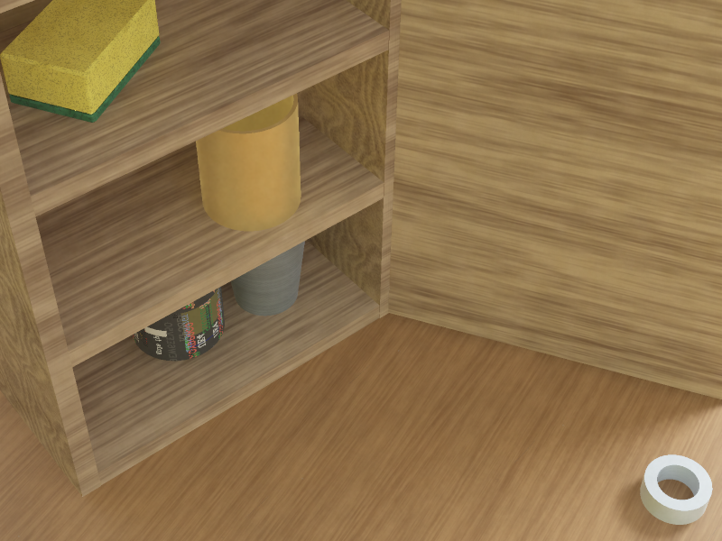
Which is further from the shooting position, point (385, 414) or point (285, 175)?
point (385, 414)

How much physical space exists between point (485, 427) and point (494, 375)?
56 millimetres

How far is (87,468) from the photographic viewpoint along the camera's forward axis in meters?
0.912

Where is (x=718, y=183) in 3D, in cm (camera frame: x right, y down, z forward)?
(25.2, -6.1, 85.2)

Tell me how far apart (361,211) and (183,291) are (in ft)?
0.639

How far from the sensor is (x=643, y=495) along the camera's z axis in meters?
0.926

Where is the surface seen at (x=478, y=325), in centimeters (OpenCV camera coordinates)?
(10.1, 4.7, 103.5)

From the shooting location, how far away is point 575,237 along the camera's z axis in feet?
3.055

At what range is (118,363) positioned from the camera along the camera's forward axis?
1.000 metres

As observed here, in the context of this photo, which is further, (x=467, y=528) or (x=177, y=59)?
(x=467, y=528)

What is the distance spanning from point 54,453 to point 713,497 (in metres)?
0.510

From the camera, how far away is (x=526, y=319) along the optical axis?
3.317ft

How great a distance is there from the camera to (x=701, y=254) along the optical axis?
0.901m

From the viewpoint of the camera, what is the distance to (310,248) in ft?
3.604

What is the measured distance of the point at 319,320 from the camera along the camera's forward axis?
3.402ft

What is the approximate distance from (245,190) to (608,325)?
320mm

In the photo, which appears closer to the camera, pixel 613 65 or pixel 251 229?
pixel 613 65
